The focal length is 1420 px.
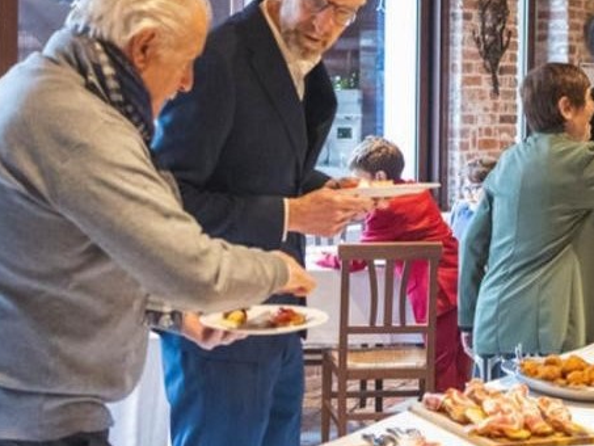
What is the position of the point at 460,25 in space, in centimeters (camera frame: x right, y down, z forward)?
(93, -112, 808)

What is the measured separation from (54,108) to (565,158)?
1.95 meters

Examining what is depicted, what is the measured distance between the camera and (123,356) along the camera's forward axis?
2151 millimetres

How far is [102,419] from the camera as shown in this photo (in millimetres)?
2173

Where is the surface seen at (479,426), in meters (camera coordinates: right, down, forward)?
(0.34, 0.38, 2.63)

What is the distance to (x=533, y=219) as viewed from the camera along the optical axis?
370 centimetres

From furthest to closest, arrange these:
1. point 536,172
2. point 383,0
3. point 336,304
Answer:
point 383,0 → point 336,304 → point 536,172

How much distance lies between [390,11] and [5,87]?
607 centimetres

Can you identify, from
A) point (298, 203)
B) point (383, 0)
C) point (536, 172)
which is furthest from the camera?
point (383, 0)

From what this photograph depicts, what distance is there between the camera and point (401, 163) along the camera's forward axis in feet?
19.1

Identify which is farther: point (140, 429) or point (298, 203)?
point (140, 429)

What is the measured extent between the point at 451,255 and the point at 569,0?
12.5 ft

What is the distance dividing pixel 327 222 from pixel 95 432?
2.67ft

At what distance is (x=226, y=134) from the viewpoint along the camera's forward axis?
2863mm

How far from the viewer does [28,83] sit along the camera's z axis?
2.03 metres

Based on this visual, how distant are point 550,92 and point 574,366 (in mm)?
941

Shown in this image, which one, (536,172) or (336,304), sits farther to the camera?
(336,304)

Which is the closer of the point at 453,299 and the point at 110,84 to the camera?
the point at 110,84

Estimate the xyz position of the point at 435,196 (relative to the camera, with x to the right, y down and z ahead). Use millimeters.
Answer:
(793, -154, 8117)

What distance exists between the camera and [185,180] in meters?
2.84

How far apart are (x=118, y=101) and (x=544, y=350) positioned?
1.95m

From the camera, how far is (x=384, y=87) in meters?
8.01

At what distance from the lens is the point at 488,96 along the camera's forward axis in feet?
27.5
